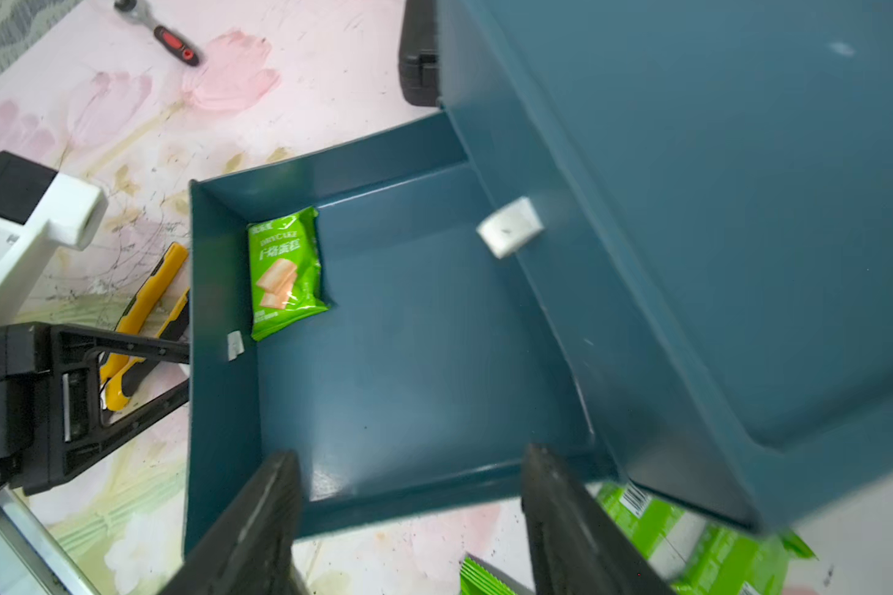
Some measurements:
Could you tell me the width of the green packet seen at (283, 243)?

0.047 m

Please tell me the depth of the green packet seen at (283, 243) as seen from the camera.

0.279 m

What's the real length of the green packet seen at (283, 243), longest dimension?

0.068 m

